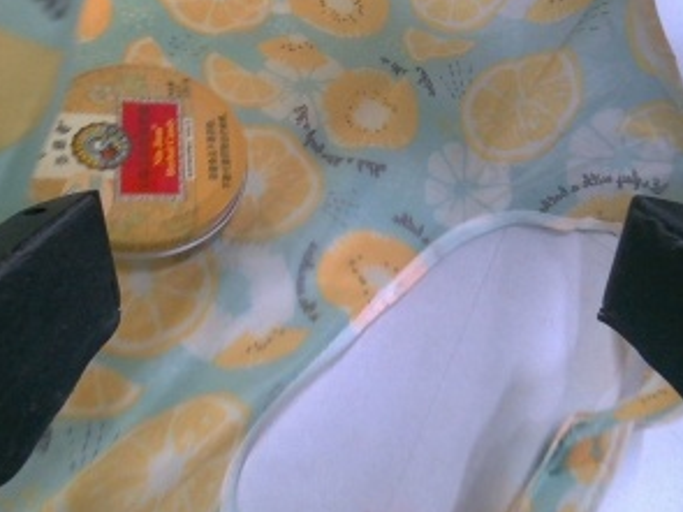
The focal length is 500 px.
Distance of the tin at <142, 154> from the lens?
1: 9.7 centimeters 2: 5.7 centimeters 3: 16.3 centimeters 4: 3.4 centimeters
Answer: 3
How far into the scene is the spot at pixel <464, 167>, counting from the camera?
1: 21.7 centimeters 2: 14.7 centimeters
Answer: 1
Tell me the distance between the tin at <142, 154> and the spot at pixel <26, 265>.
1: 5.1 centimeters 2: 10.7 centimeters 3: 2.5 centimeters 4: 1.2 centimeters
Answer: 2
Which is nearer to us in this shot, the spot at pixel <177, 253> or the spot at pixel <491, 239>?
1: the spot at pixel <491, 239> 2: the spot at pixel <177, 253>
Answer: 2
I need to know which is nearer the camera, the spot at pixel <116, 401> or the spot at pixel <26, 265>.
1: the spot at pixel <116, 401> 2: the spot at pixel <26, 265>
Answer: 2
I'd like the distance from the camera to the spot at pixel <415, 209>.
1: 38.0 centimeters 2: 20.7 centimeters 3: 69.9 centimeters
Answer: 2
